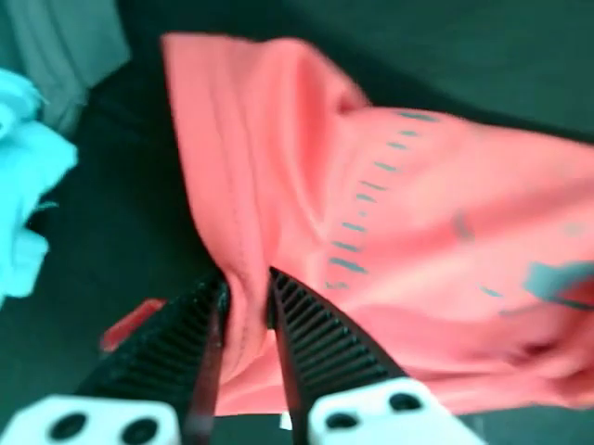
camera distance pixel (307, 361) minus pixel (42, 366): -127 millimetres.
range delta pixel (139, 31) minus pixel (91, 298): -41 millimetres.
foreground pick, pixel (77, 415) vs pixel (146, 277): Pixel (77, 415).
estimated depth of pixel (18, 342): 216 millimetres.
